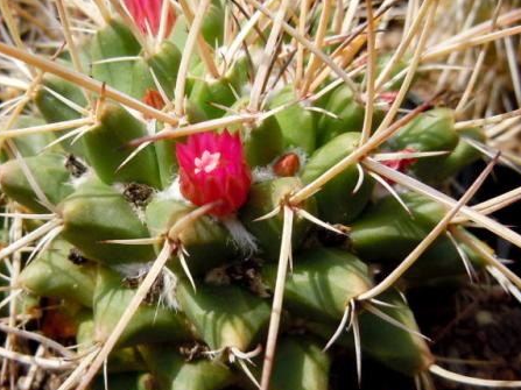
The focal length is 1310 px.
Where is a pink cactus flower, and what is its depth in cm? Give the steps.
Pixel: (213, 171)
Endpoints: (198, 134), (231, 213)
Apparent size = sqrt((231 - 198)^2 + (213 - 134)^2) = 86 px
Physical size ≈ 1.4 cm
Depth = focal length * physical size / apparent size = 1310 * 1.4 / 86 = 21.3 cm
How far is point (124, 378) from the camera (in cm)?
25.4
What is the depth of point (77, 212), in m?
0.223
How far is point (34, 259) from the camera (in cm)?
25.0
